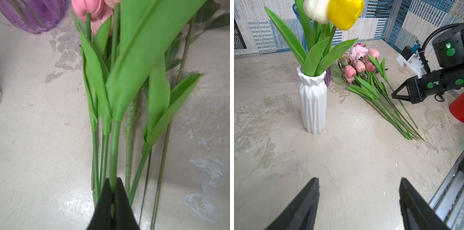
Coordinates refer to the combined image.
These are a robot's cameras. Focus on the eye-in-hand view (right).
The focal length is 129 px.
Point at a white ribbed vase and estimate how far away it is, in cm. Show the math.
Position in the image: (313, 104)
Opposite edges: (300, 100), (326, 98)
Span in pixels = √((326 − 300)² + (100 − 98)²) = 26 px
Real span ≈ 5.4 cm
Depth = focal length × real span ÷ span in pixels = 129 × 5.4 ÷ 26 = 26.8 cm
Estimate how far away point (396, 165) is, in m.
0.363
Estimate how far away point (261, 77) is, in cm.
44.4
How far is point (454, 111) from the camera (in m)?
0.554
